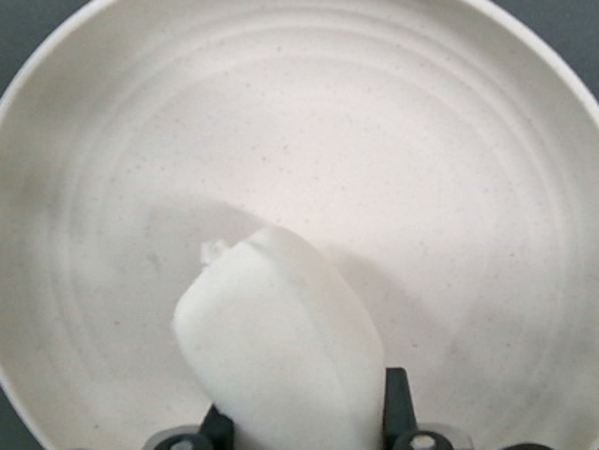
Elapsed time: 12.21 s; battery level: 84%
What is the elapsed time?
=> 12.21 s
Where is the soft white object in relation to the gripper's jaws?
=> It is between the two dark jaws of the gripper.
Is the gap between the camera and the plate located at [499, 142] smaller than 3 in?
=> Nope.
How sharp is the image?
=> The image is rather soft and slightly blurry, with little fine detail.
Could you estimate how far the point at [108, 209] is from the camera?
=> About 7.6 in.
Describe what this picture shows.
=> A robot gripper with black jaws holds a soft white object over a round, pale, speckled dish on a dark surface.
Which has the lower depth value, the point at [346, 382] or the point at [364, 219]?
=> The point at [346, 382].
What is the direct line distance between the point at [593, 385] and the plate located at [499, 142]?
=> About 3.0 in.
